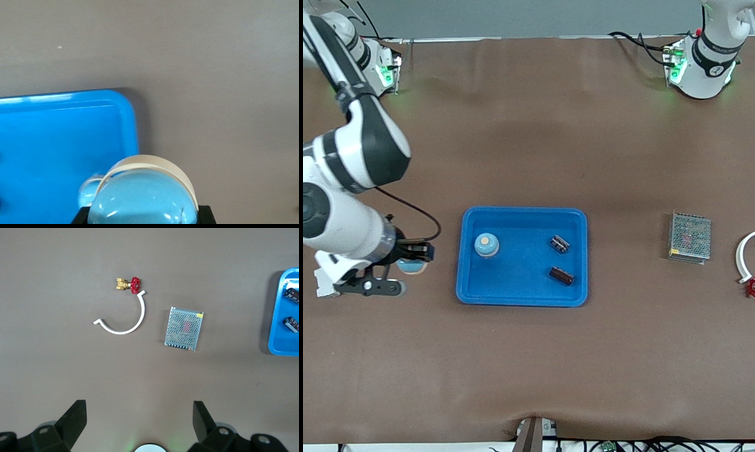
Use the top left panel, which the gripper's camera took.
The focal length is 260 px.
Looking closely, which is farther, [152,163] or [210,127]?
[210,127]

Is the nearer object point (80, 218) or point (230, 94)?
point (80, 218)

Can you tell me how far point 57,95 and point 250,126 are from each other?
0.262 metres

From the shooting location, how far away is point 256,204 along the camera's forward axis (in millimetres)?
369

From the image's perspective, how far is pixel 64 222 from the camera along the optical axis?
1.352 feet

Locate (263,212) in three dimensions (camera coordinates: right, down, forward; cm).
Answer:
(17.2, 15.2, 37.0)

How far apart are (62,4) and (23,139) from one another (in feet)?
0.666

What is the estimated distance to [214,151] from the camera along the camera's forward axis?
363 millimetres

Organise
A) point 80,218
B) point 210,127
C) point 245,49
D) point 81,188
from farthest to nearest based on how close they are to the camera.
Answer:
point 81,188 > point 210,127 > point 245,49 > point 80,218

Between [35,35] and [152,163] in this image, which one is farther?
[35,35]

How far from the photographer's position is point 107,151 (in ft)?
1.246

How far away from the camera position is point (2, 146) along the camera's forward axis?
40.0 cm

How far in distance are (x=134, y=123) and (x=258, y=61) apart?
18.2 centimetres

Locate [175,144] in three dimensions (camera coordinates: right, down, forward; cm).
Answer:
(3.7, 4.7, 36.8)

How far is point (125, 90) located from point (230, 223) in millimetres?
255

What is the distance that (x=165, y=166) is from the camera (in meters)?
0.146

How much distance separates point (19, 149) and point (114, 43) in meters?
0.216

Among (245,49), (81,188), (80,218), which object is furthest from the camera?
(81,188)

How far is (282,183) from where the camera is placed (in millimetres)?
359

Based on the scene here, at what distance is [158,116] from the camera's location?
364 millimetres

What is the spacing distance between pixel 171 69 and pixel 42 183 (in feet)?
0.865

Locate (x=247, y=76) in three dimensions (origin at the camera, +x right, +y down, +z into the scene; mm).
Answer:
(131, -47, 339)

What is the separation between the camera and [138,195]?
123 mm
